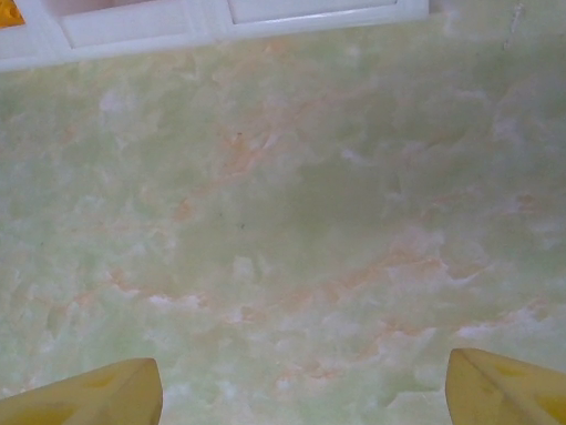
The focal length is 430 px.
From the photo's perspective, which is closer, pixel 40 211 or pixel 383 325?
pixel 383 325

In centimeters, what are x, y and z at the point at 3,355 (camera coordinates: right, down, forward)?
(-19.3, 9.9, 30.3)

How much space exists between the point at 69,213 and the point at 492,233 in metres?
0.271

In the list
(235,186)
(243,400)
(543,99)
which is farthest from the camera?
(235,186)

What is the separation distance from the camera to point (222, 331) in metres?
0.248

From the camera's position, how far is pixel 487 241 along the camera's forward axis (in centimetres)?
20.7

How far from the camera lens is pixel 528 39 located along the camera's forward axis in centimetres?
21.7

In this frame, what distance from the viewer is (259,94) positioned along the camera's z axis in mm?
268

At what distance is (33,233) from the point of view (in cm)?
31.4

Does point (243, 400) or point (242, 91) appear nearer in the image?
point (243, 400)

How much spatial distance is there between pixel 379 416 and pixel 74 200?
9.53 inches

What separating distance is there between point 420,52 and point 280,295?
0.511 feet

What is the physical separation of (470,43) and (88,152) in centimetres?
25.9

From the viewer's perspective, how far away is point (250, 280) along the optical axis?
247mm

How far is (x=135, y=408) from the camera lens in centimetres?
8.2

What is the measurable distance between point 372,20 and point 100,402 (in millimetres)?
211

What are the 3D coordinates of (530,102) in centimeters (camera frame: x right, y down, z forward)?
(12.4, -5.5, 21.1)

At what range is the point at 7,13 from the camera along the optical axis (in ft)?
1.067

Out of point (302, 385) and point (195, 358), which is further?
point (195, 358)

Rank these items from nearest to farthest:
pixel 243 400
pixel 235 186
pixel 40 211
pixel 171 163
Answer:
pixel 243 400 → pixel 235 186 → pixel 171 163 → pixel 40 211

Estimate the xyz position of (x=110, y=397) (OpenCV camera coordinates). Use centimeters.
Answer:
(-2.9, 3.1, 7.4)

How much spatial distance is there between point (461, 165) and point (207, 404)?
0.188 meters

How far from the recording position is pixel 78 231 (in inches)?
11.80
